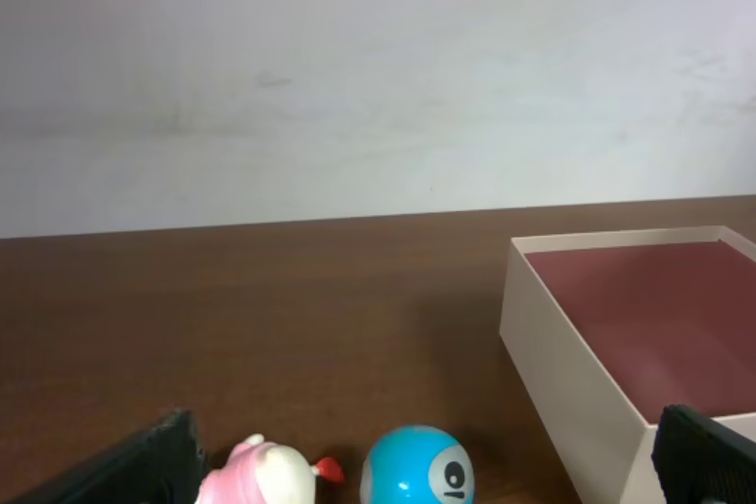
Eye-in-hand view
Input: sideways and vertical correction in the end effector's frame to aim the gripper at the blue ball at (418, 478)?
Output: left 7 mm, then down 118 mm
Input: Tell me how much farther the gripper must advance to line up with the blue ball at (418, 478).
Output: 87 mm
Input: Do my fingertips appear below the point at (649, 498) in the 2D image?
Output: no
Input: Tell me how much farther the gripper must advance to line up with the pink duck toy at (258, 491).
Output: 85 mm
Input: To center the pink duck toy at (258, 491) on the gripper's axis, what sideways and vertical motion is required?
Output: left 83 mm, then down 125 mm
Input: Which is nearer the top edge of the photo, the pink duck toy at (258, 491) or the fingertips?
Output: the fingertips
